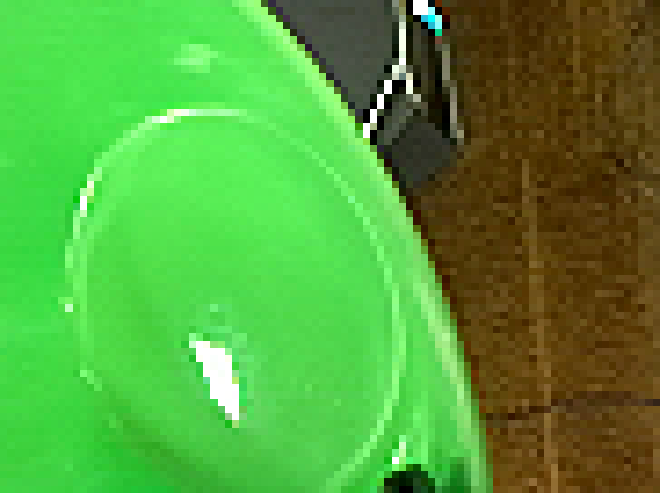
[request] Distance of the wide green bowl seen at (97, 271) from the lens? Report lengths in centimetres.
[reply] 18.5 cm.
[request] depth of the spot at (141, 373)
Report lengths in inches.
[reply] 7.3 in.
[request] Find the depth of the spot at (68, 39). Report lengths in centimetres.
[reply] 15.7 cm.
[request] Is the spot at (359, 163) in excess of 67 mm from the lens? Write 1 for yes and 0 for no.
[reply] 1
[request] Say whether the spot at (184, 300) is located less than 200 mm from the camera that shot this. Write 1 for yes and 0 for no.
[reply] 1
